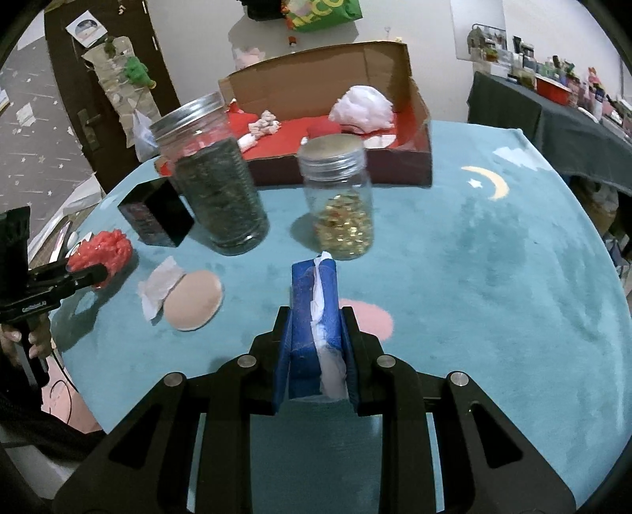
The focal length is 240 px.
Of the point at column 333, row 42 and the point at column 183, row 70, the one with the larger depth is the point at column 183, row 70.
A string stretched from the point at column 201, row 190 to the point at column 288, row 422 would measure 15 cm.
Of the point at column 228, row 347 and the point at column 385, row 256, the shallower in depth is the point at column 228, row 347.
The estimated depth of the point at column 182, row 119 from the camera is 12 cm.
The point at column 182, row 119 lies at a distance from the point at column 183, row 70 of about 168 cm.
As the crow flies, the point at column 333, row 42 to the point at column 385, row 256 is 125 cm.
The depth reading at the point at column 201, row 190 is 15 cm.
